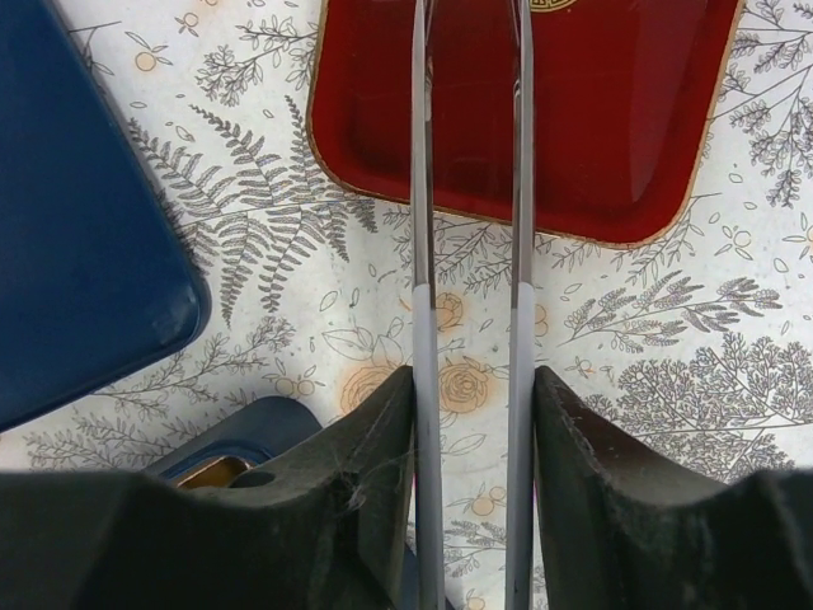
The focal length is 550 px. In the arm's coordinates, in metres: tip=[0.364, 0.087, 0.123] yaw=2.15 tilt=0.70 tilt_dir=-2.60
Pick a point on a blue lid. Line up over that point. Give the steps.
Blue lid: pixel (34, 216)
Spot straight below the gripper: (470, 305)
Error right in the image ≈ -0.202 m
Error up in the image ≈ 0.045 m
Image right, in the arm's axes = (cos(yaw), sin(yaw)) = (cos(2.15), sin(2.15)) = (-0.547, 0.837)
Image up, in the arm's axes = (-sin(yaw), cos(yaw)) = (-0.837, -0.547)
Move = error right × image right + error up × image up = -0.202 × (-0.547, 0.837) + 0.045 × (-0.837, -0.547) = (0.073, -0.194) m
Target = tip + move = (0.364, 0.087) + (0.073, -0.194) = (0.437, -0.107) m
Distance to move = √(0.073² + (-0.194)²) = 0.207 m
Already lined up (within 0.02 m)? 0.207 ≥ 0.02, so no
